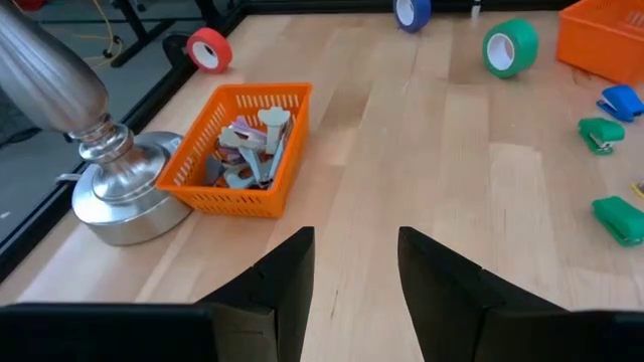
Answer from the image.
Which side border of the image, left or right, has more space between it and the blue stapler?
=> left
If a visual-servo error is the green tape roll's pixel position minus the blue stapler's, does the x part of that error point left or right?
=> left
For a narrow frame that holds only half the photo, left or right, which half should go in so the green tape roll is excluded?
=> left
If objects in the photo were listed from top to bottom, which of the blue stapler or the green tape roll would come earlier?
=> the green tape roll
